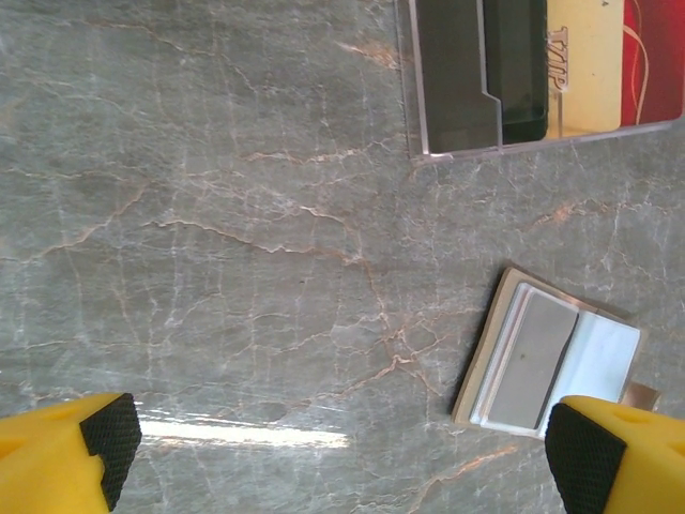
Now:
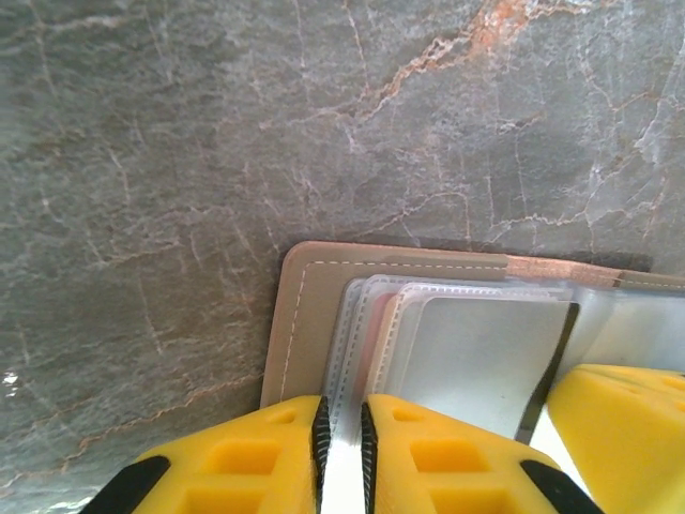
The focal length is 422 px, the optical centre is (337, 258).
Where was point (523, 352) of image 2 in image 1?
[563, 330]
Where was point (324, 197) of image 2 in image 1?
[512, 254]
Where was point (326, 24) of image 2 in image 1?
[522, 208]
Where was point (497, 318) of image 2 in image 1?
[555, 311]
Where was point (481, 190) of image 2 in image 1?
[551, 263]
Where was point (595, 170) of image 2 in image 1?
[587, 267]
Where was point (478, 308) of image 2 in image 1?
[549, 305]
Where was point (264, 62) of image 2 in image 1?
[507, 215]
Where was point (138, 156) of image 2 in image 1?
[478, 232]
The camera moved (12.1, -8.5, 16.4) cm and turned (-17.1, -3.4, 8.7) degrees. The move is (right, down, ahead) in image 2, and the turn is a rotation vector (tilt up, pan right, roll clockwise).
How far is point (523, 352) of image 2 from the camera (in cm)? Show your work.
In image 1: (563, 330)
Lens distortion: small
With the camera's turn undone = (563, 330) rotated by (17.1, 3.4, -8.7) degrees = (597, 165)
Parallax in y = 165 − 352 = -187 px
Pixels from centre = 165 − 258 = -93 px
Depth = (focal length × move down − pixels from centre × move ahead) / parallax = (422 × (-8.5) − (-93) × 16.4) / (-187) = (-3587 − (-1525.2)) / (-187) = -2061.8 / (-187) = 11.0 cm
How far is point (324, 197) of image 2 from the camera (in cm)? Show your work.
In image 1: (512, 254)
Lens distortion: small
With the camera's turn undone = (512, 254) rotated by (17.1, 3.4, -8.7) degrees = (541, 91)
Parallax in x = 541 − 324 = 217 px
Pixels from centre = 541 − 337 = 204 px
Depth = (focal length × move right − pixels from centre × move ahead) / parallax = (422 × 12.1 − 204 × 16.4) / 217 = (5106.2 − 3345.6) / 217 = 1760.6 / 217 = 8.1 cm
